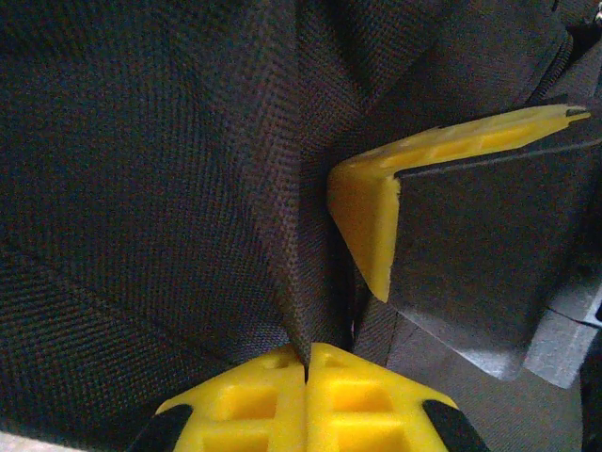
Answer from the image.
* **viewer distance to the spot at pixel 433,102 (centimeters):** 12.6
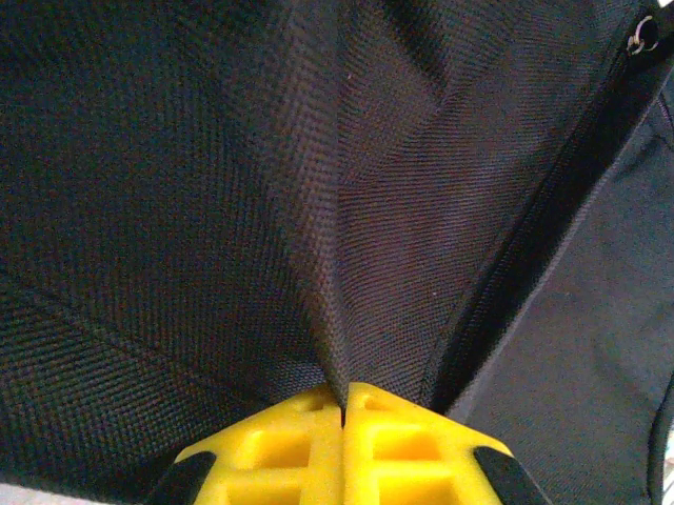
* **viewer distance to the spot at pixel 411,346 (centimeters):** 12.5
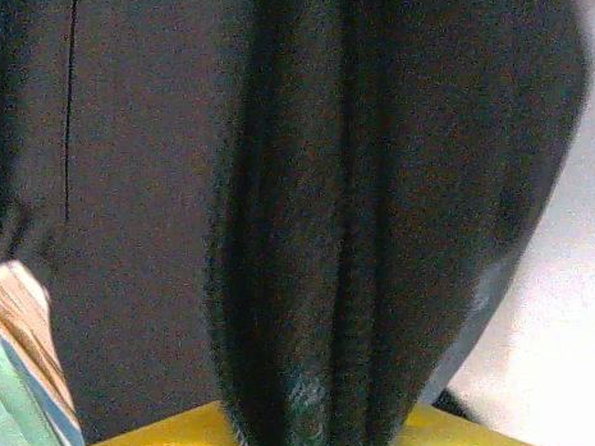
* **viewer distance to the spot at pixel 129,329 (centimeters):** 26.0
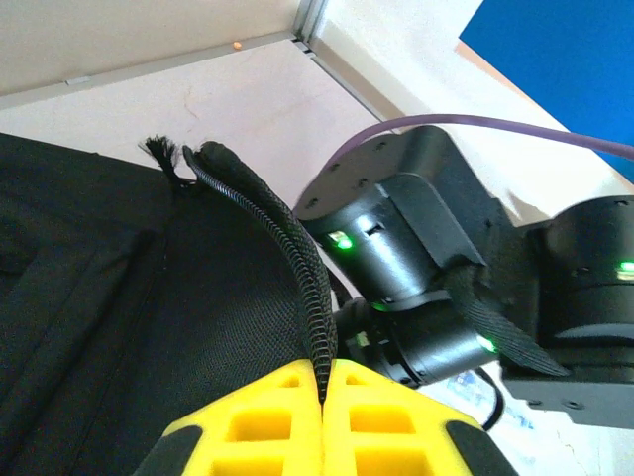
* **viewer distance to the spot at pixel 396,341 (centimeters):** 17.6
